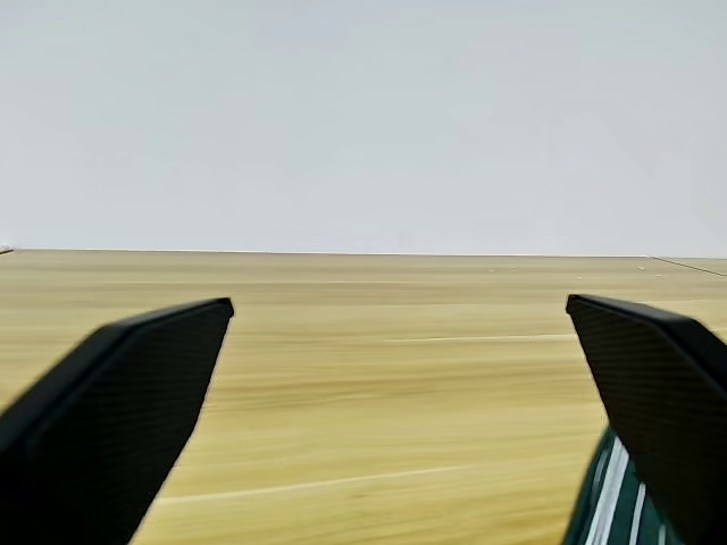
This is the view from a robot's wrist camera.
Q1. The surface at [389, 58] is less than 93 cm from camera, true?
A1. yes

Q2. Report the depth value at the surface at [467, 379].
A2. 33.9 cm

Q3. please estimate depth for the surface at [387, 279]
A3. 61.0 cm

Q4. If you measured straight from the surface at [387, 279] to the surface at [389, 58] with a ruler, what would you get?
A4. 39.9 cm

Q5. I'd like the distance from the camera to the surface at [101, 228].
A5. 65.9 cm

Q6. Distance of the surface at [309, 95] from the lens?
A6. 62.5 cm

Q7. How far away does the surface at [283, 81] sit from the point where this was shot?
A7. 61.1 cm

